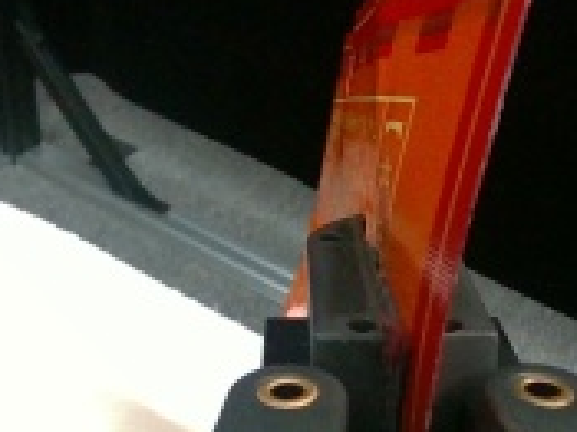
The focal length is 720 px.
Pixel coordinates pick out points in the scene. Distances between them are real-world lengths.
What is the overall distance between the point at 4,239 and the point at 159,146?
1.155 meters

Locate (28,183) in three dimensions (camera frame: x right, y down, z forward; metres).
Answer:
(-0.519, -0.064, 1.446)

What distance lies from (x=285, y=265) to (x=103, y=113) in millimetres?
588

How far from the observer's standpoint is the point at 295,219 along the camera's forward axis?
57.22 inches

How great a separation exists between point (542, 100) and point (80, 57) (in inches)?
38.57

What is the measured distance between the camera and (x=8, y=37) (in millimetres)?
1353

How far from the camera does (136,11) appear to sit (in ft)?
4.721

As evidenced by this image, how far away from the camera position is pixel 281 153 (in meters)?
1.425

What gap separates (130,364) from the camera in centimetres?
39.2

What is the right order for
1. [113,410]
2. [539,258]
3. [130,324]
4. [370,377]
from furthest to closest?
[539,258]
[130,324]
[113,410]
[370,377]

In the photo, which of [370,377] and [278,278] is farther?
[278,278]

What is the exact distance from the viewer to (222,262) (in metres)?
1.337

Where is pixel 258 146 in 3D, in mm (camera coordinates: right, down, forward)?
(-58, -137, 1451)

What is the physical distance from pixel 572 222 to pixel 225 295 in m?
0.598

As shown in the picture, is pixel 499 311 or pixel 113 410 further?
pixel 499 311

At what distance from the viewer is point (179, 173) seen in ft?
4.984

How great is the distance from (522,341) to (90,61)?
1058mm

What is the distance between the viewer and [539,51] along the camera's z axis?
41.53 inches

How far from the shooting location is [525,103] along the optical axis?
3.616 feet

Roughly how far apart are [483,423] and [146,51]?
1482mm

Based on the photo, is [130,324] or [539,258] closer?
[130,324]

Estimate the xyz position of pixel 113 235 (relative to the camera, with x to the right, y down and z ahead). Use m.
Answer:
(-0.328, 0.039, 1.358)

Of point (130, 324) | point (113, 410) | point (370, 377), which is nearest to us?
point (370, 377)
